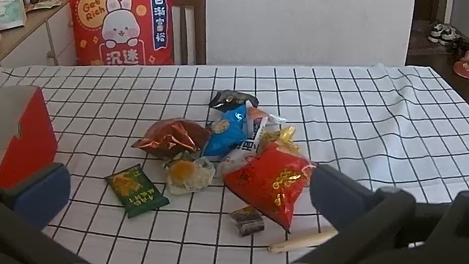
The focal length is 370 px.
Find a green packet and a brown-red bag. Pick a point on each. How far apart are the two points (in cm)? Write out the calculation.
Green packet: at (137, 192), depth ≈ 44.0 cm
Brown-red bag: at (172, 136), depth ≈ 48.0 cm
Offset across the image ≈ 7.7 cm
Depth offset = 48.0 - 44.0 = 4.0 cm
Total distance = sqrt(offset across the image^2 + depth offset^2) = sqrt(7.7^2 + 4.0^2) = 8.7 cm
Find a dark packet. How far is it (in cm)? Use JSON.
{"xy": [233, 100], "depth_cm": 57.7}
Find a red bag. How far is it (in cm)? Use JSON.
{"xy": [272, 179], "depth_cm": 39.1}
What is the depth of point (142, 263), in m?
0.36
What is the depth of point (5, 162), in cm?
36.0
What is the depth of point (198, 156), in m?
0.49
